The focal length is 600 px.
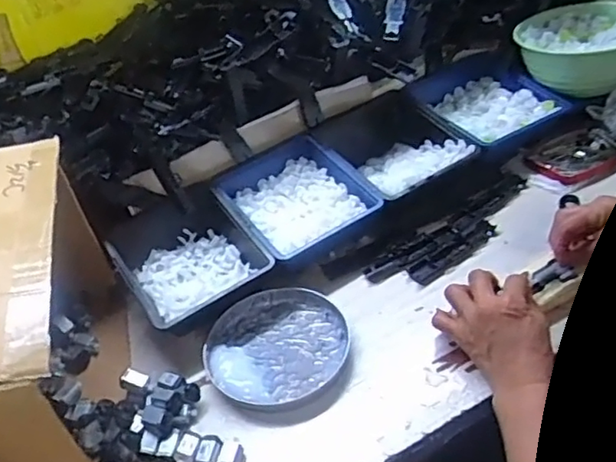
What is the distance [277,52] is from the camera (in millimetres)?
696

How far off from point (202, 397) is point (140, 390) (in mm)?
60

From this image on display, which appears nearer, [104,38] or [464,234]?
[464,234]

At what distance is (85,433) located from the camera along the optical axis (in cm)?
52.0

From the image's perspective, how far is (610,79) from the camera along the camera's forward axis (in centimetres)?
74.6

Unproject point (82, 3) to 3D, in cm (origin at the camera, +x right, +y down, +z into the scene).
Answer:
(-31.6, -31.9, 81.9)

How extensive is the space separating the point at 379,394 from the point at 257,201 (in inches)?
11.13

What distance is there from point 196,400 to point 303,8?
47.6 centimetres

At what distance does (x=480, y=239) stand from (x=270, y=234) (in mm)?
235

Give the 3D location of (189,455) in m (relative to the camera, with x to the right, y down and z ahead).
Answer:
(-0.103, 0.195, 0.518)

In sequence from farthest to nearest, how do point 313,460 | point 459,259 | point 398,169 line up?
point 398,169, point 459,259, point 313,460

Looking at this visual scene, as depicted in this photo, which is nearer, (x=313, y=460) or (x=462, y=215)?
(x=313, y=460)

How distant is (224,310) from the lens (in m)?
0.66

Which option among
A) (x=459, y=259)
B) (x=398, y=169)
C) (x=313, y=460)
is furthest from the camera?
(x=398, y=169)

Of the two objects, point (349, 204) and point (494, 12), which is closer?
point (349, 204)

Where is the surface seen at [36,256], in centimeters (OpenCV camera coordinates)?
(-21.2, 2.0, 45.5)

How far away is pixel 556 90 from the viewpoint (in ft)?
2.53

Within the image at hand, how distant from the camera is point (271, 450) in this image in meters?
0.54

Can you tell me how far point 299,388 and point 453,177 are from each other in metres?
0.35

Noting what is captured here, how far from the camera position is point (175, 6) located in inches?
32.32

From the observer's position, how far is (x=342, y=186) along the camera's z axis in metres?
0.72

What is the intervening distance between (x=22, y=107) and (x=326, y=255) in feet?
1.38

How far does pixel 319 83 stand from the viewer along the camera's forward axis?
74.6 centimetres
